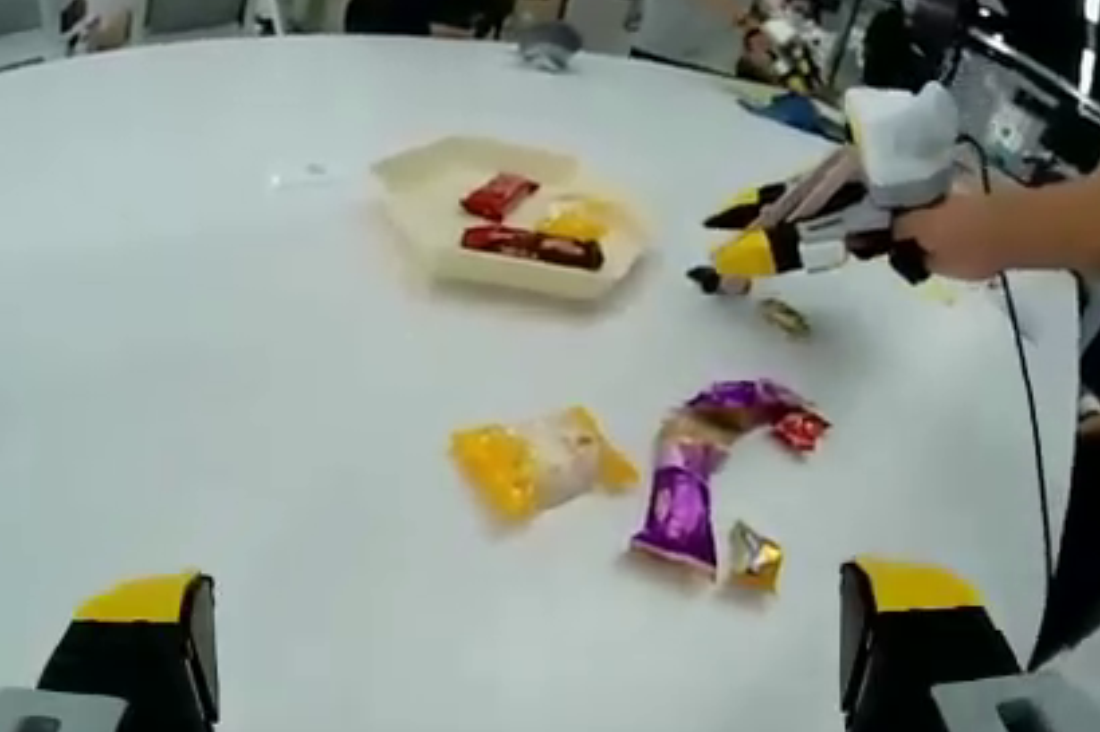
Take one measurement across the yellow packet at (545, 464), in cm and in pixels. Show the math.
Real size ≈ 3.8 cm
Opposite edges: (534, 420), (555, 504)
Size in pixels = √((555 − 534)² + (504 − 420)²) = 87 px
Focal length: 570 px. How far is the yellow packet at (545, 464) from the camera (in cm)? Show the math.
Depth = focal length × real size / size in pixels = 570 × 3.8 / 87 = 24.9 cm
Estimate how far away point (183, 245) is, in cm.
32.5
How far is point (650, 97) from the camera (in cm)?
93.1
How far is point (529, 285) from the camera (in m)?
0.352
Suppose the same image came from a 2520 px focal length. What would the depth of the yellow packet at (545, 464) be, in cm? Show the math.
Depth = focal length × real size / size in pixels = 2520 × 3.8 / 87 = 110.1 cm
